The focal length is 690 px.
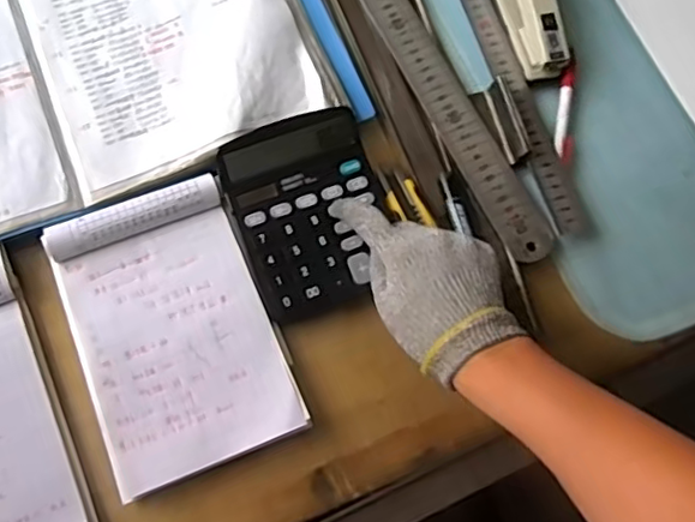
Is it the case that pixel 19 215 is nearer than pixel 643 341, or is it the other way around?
pixel 19 215

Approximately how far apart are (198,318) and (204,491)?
0.399 feet

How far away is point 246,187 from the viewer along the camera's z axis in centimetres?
52.3

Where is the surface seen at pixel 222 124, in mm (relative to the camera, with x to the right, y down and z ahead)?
(-98, -108, 528)

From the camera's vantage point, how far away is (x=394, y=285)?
468 mm

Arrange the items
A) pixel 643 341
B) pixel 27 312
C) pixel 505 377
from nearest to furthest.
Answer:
pixel 505 377 < pixel 27 312 < pixel 643 341

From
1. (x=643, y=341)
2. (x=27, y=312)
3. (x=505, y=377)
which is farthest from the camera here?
(x=643, y=341)

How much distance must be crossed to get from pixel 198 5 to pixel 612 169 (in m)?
0.377

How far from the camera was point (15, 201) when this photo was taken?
0.495 metres

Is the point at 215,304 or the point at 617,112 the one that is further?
the point at 617,112

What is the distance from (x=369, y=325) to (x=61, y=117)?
0.293 metres

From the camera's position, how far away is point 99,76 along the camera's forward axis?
1.745 feet

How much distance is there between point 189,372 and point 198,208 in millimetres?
124

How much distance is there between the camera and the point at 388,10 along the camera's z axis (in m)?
0.614

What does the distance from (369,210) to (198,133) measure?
0.149 metres

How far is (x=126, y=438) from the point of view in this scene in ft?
1.580

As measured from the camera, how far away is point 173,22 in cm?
55.9

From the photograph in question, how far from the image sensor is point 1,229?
1.589ft

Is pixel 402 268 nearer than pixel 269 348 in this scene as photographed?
Yes

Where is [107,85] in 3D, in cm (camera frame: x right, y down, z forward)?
(-19.6, -14.3, 53.1)

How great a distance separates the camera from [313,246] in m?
0.534

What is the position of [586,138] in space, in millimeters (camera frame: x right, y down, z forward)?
(198, -107, 622)

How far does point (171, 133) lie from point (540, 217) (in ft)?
0.987
